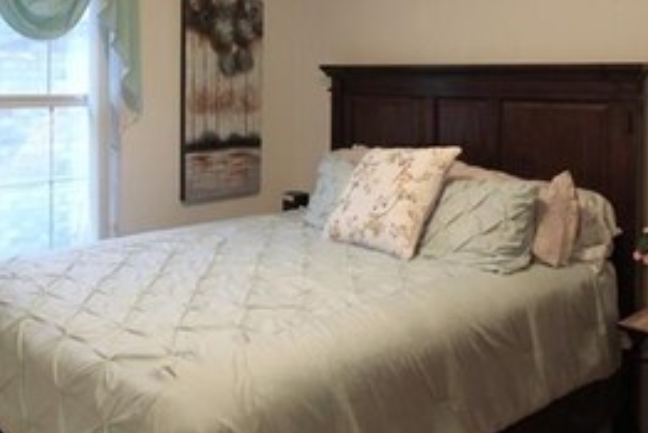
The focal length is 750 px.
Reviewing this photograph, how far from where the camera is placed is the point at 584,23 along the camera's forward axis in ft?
10.3

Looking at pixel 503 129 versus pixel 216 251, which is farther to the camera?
pixel 503 129

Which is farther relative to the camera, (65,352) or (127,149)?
(127,149)

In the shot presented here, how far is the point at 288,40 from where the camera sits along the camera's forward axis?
423 cm

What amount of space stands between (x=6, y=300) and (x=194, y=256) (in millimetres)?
707

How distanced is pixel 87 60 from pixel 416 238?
5.92 ft

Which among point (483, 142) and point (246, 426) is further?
point (483, 142)

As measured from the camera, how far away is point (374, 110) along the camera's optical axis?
3.86m

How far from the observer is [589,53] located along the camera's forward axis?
10.3 ft

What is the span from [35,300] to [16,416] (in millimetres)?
345

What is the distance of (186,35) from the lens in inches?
145

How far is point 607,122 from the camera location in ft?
10.1

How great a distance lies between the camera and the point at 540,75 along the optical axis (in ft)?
10.5

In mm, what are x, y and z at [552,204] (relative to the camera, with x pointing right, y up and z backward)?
(850, 60, -2853)

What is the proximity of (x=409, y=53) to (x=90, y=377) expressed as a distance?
2498 millimetres

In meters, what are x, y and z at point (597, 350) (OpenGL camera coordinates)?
(0.97, -0.46, -2.82)

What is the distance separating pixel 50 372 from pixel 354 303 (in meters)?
0.86

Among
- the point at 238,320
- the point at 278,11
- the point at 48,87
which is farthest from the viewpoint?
the point at 278,11

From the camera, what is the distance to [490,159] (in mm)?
3434

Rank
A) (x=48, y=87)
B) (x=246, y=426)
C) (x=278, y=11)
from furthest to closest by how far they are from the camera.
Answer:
(x=278, y=11) > (x=48, y=87) > (x=246, y=426)

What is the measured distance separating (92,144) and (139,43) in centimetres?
54

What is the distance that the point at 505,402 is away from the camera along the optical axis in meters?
2.42

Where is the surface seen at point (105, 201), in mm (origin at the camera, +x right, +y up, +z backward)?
(-1056, 82, -3562)
